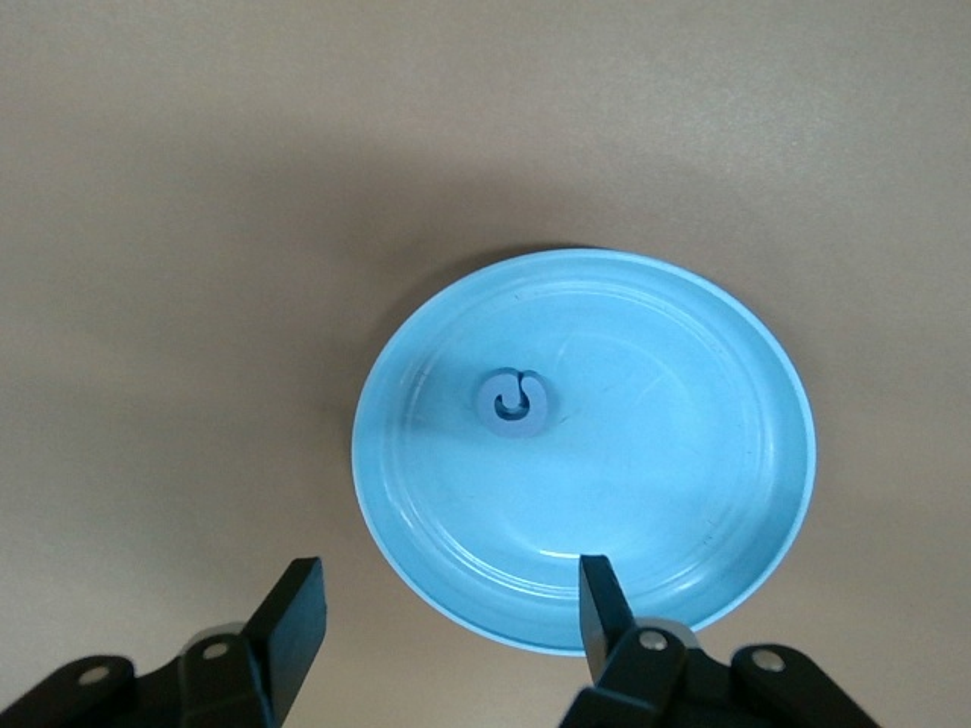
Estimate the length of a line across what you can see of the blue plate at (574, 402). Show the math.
True size ≈ 19.3 cm
Edge pixels: (358, 494), (807, 402)
Size in the image = √((807 − 358)² + (494 − 402)²) = 458 px
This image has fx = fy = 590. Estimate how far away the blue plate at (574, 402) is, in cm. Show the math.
Depth = focal length × true size ÷ size in the image = 590 × 19.3 ÷ 458 = 24.9 cm
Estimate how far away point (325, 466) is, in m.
0.29
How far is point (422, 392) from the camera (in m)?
0.26
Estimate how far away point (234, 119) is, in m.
0.24
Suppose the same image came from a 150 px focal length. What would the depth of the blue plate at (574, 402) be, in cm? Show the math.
Depth = focal length × true size ÷ size in the image = 150 × 19.3 ÷ 458 = 6.3 cm
